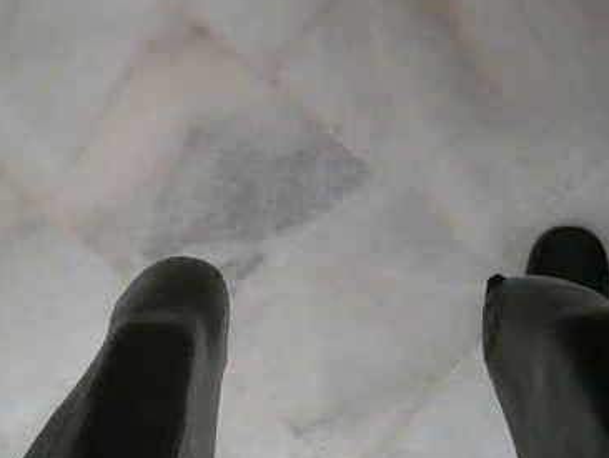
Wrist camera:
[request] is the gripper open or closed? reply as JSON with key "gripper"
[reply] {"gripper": "open"}
[request] What distance is the spot at (511, 195) from the camera at? Answer in mm. Roughly is fine. Return JSON.
[reply] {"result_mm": 642}
[request] How far off is the pale tiled floor at (255, 25) from whoever took this picture? Answer in mm. Roughly is fine. Return JSON.
[reply] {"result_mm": 680}
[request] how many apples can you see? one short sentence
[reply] There are no apples in view.
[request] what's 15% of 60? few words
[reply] It's 9
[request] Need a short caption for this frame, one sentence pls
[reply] Two dark gripper fingers over a pale, marble-look floor.
[request] Quick check: how far is the pale tiled floor at (255, 25) from the spot at (579, 57)? Answer in mm. Roughly is fine. Return JSON.
[reply] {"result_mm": 312}
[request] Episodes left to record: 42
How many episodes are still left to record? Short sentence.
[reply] There are 42 episodes left to record.
